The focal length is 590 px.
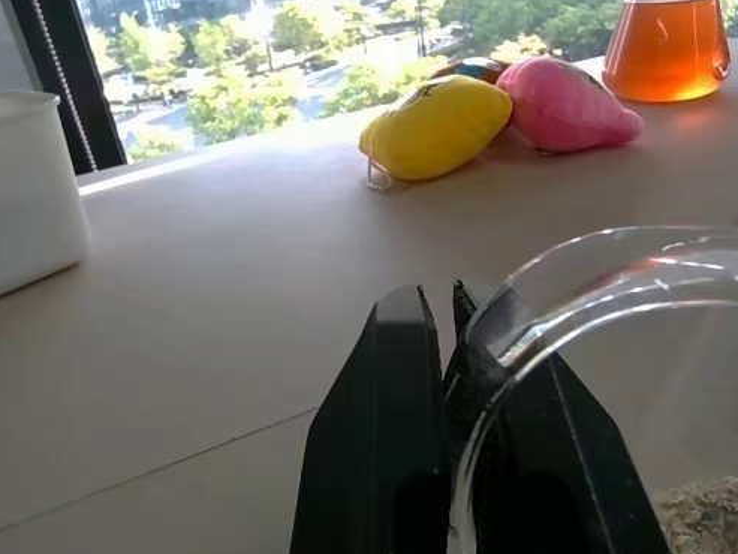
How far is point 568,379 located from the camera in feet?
0.24

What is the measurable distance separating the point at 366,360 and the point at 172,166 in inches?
19.37

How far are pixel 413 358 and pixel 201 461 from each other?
151 millimetres

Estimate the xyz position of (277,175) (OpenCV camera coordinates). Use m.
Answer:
(-0.069, -0.077, 0.447)

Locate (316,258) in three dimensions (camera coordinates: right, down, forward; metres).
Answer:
(-0.028, -0.011, 0.323)

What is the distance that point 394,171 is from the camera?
0.39 m

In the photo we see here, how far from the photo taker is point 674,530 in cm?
13.6

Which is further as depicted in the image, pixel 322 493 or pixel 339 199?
pixel 339 199

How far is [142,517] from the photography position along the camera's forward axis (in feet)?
0.60

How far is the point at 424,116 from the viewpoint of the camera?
1.238ft

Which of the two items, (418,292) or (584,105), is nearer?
(418,292)

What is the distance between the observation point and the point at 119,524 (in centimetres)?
18.0

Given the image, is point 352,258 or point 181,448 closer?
point 181,448

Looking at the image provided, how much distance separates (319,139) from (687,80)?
313mm

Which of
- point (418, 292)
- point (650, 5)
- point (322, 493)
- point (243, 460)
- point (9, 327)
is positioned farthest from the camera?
point (650, 5)

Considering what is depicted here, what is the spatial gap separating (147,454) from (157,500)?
2.2 cm

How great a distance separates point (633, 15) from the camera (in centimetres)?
47.2

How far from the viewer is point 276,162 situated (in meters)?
0.47

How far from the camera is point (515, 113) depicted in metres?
0.41

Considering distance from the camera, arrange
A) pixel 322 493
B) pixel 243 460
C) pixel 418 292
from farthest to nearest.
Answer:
pixel 243 460 → pixel 418 292 → pixel 322 493

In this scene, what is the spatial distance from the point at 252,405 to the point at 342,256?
0.389 feet

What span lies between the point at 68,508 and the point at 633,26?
0.51 m

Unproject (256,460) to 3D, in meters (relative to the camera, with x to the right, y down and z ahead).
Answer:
(-0.038, 0.062, 0.199)
